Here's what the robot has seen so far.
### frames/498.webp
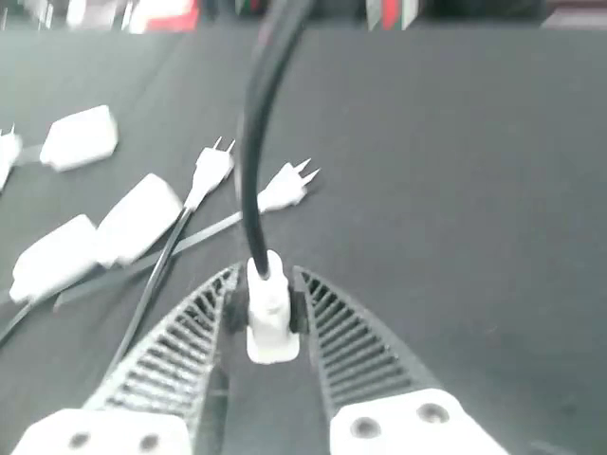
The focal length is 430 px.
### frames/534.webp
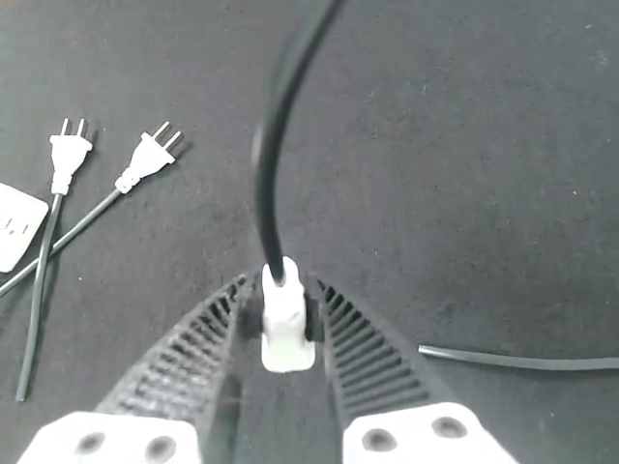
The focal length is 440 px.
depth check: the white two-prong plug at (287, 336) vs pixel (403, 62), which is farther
Pixel (403, 62).

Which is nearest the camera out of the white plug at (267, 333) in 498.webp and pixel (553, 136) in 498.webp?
The white plug at (267, 333) in 498.webp.

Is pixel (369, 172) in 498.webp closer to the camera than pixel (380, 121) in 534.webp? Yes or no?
No.

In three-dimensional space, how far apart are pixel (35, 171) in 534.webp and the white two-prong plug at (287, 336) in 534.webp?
25.0 centimeters.

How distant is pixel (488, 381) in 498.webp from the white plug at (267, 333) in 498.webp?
13.6 centimeters.

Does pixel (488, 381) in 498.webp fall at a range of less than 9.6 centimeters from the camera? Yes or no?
No.

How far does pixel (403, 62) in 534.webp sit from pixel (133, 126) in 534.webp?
17.8 centimeters.

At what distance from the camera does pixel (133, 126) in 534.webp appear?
29.1 centimeters.

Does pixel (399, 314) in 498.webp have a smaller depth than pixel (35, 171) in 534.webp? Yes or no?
Yes.

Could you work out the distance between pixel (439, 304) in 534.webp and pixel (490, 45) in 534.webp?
15.9 centimeters.

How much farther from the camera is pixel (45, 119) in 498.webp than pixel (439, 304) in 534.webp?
19.6 centimeters.

